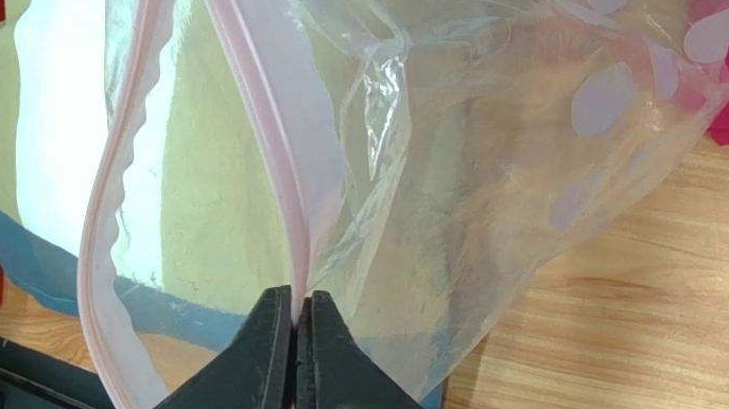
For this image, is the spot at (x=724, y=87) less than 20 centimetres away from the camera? nope
